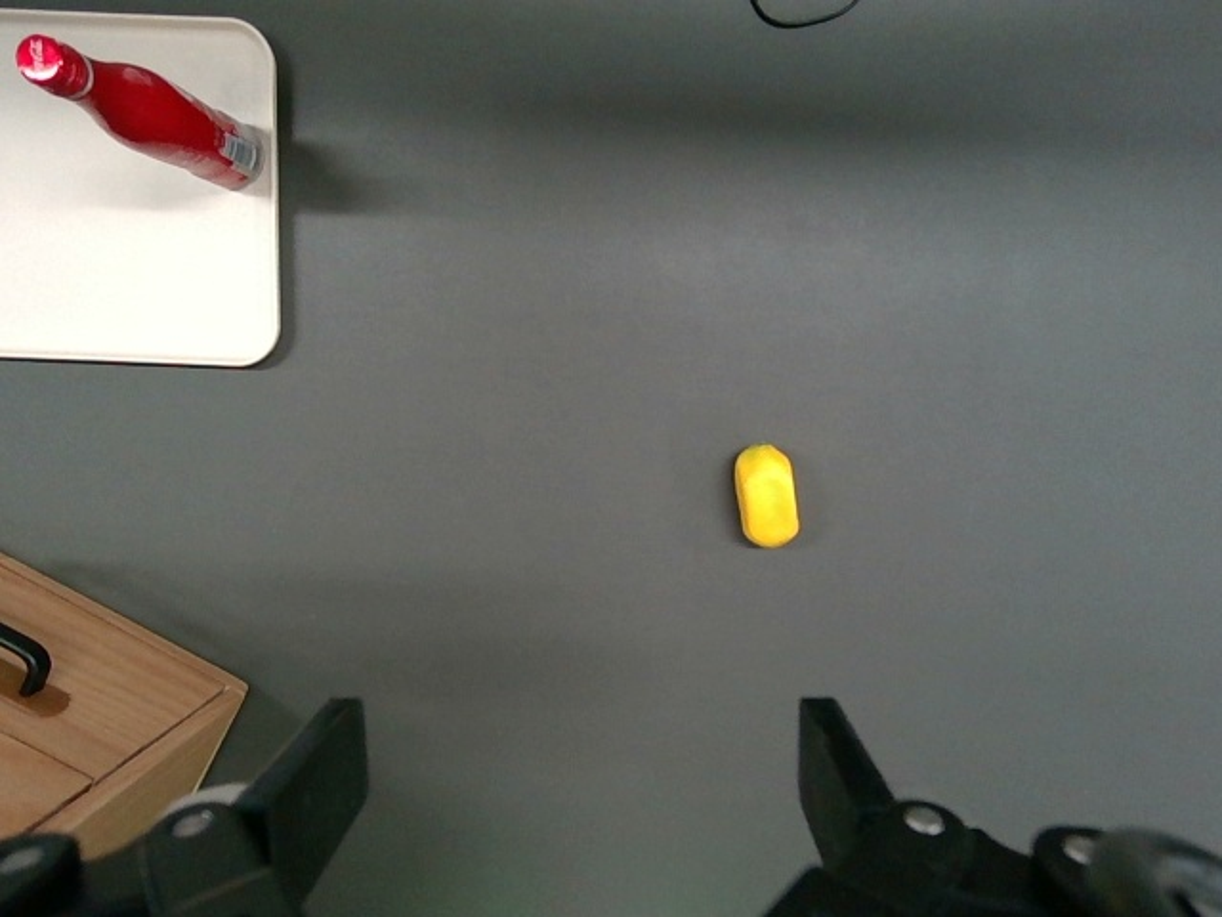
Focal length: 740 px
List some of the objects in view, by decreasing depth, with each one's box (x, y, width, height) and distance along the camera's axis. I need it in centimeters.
white tray: [0, 10, 281, 357], 59.2 cm
yellow block: [735, 443, 65, 105], 56.4 cm
wooden drawer box: [0, 554, 246, 304], 52.6 cm
red bottle: [15, 34, 248, 155], 44.9 cm

